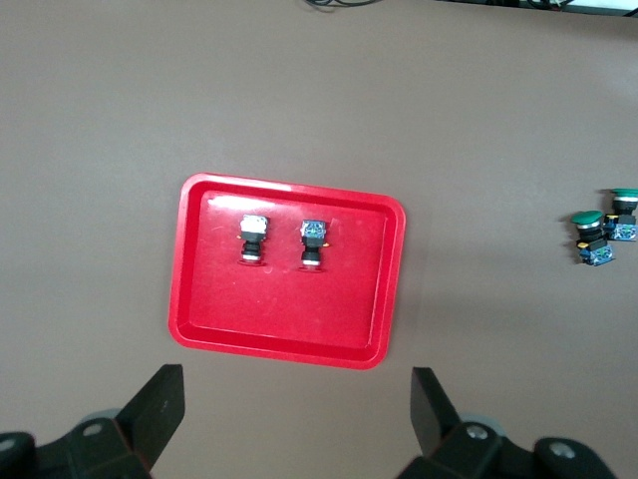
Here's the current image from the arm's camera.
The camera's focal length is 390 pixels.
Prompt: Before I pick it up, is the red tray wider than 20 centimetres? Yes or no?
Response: yes

